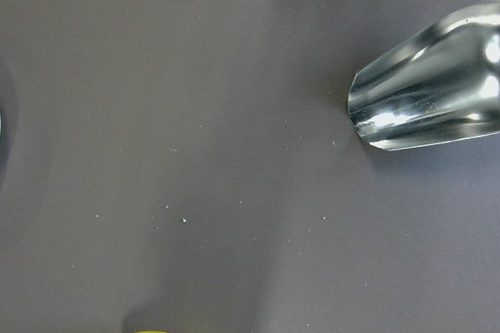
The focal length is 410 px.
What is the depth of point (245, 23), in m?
0.365
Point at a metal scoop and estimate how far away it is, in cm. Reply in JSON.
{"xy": [432, 79], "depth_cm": 30.7}
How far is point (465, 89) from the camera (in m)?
0.299
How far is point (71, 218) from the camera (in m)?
0.370
